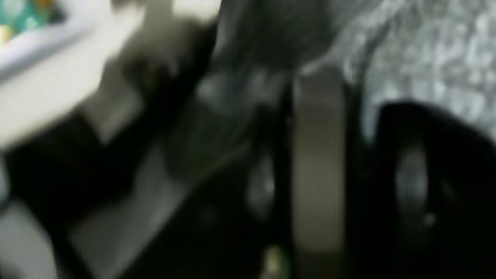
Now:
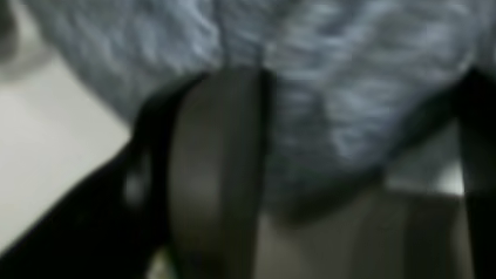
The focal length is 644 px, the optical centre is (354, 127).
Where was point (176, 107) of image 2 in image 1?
on the gripper
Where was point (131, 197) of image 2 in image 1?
on the gripper
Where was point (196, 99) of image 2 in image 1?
on the gripper
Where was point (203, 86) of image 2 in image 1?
on the gripper
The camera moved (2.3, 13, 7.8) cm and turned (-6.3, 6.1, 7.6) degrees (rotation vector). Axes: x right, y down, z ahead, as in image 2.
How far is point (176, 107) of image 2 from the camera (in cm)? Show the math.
Match in image 1: it moves with the camera, so can't triangulate
Estimated depth ≈ 8.8 cm
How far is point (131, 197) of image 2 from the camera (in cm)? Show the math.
Match in image 1: it moves with the camera, so can't triangulate
Estimated depth ≈ 8.2 cm
